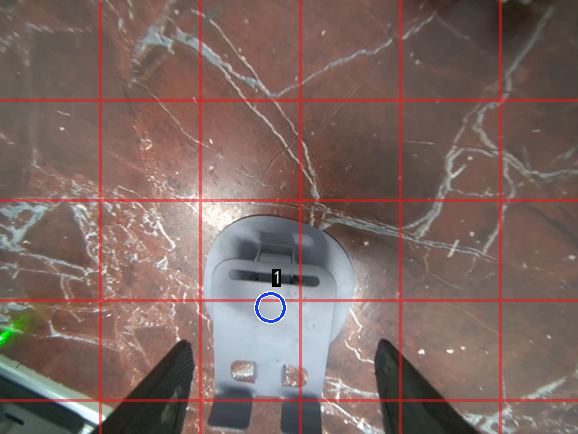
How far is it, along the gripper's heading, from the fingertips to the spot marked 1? 25 mm
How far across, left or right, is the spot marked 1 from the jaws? 6 mm to the left
